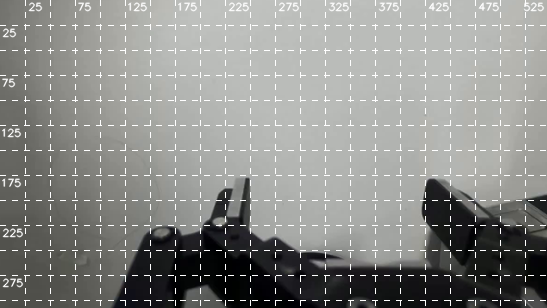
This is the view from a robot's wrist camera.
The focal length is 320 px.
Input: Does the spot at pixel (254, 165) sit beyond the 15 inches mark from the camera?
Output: no
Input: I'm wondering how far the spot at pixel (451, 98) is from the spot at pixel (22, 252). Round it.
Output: around 15 inches
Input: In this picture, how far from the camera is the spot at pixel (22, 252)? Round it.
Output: around 11 inches
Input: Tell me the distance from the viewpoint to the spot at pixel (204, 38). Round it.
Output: around 9 inches
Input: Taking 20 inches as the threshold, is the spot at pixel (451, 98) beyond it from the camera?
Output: no
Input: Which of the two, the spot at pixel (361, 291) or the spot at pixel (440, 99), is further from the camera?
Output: the spot at pixel (440, 99)
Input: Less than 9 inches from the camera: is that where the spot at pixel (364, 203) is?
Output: no
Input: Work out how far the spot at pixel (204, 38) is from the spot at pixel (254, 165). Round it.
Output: around 4 inches
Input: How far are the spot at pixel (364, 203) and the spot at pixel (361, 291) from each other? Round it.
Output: around 9 inches
